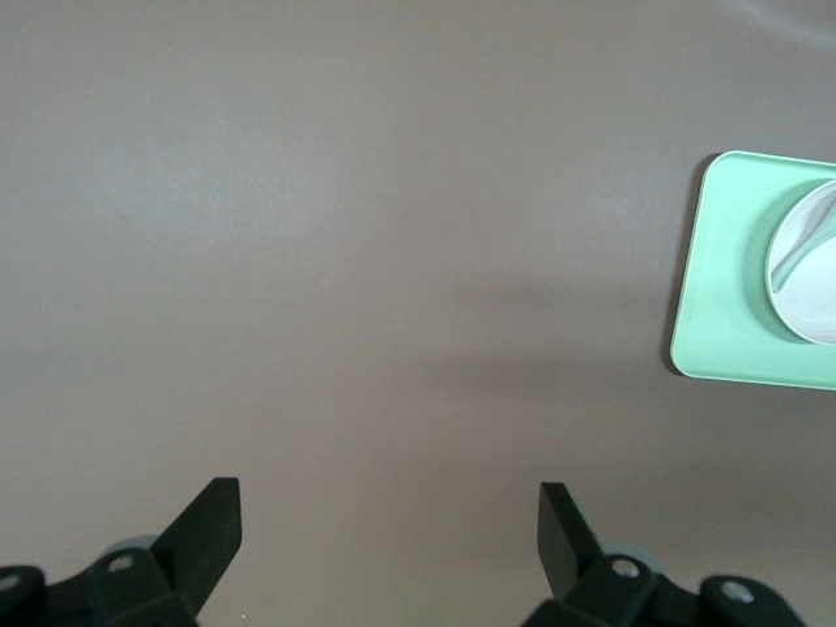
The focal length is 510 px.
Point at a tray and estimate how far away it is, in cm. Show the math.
Pixel: (732, 301)
Edges: (752, 382), (772, 156)
Apparent span = √((772 − 752)² + (382 − 156)²) = 227 px
Physical span ≈ 27.0 cm
Depth = focal length × physical span / apparent span = 510 × 27.0 / 227 = 60.7 cm
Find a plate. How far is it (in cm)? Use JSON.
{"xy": [813, 281], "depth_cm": 59.7}
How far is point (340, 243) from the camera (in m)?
0.560
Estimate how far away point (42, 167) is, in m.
0.525
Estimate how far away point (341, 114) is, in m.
0.539
